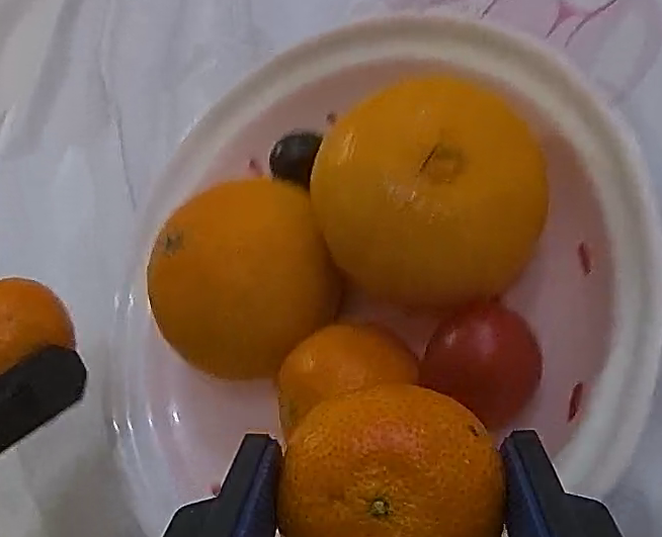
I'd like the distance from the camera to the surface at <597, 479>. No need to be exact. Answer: Roughly 12 centimeters
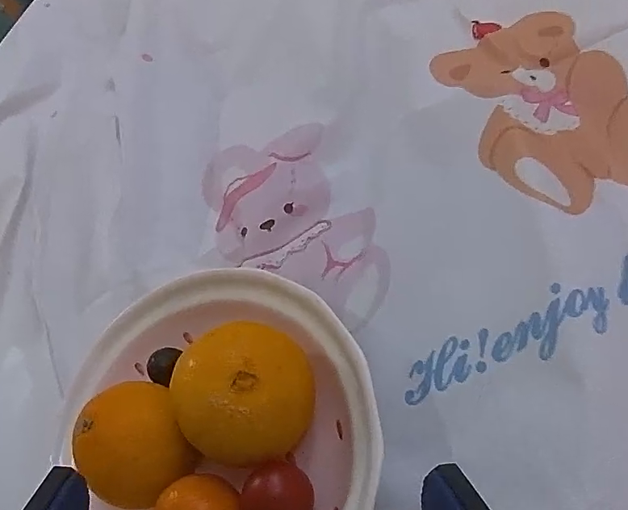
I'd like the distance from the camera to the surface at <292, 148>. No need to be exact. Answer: Roughly 29 centimeters
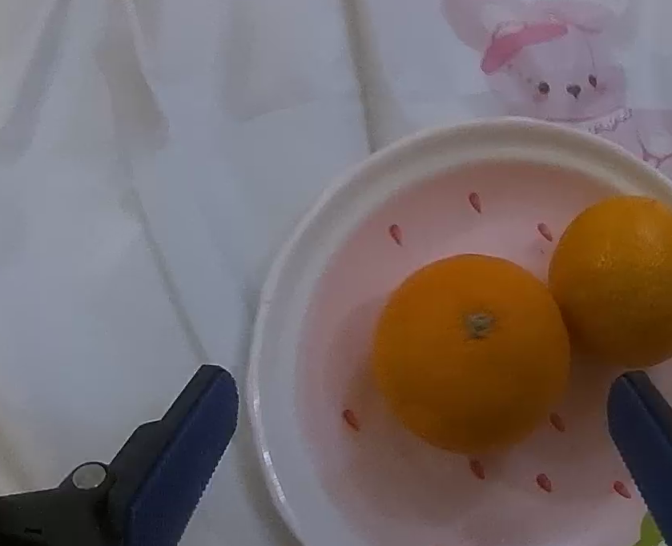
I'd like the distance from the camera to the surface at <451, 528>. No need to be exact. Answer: Roughly 16 centimeters
